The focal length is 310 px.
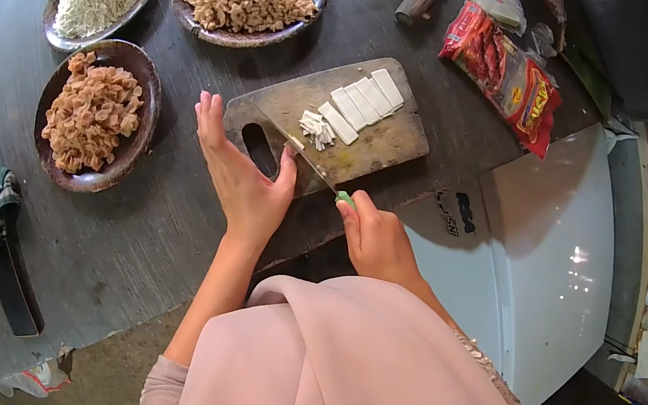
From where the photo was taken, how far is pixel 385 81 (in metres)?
0.360

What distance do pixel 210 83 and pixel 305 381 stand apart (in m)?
0.327

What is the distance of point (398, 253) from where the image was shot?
308 mm

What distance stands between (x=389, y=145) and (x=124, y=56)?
0.338 meters

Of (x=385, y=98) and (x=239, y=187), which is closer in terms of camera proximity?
(x=239, y=187)

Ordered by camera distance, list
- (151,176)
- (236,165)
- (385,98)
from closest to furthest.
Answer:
(236,165) < (151,176) < (385,98)

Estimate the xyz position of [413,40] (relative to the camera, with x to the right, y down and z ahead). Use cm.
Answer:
(12.8, -23.0, 38.1)

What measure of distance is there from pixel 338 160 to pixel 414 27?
23.6cm

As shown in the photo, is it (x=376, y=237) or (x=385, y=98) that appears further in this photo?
(x=385, y=98)

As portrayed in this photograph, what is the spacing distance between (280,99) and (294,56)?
0.218 ft

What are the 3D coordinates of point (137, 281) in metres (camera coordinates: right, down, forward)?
(-0.235, 0.093, 0.332)

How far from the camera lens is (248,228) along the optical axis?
0.308 meters

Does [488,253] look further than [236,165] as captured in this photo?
Yes

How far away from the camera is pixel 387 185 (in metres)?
0.394

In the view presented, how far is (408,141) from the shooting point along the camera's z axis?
0.370m

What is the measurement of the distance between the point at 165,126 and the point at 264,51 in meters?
0.149

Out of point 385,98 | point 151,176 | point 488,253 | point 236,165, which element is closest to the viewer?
point 236,165

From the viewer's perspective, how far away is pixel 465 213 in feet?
2.168

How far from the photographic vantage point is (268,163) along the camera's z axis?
356 millimetres

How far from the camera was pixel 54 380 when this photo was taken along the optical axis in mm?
936

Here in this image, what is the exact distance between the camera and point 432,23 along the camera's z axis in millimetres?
382

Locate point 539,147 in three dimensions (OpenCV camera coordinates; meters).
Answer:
(0.364, -0.107, 0.427)

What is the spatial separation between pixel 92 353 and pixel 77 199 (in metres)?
1.485
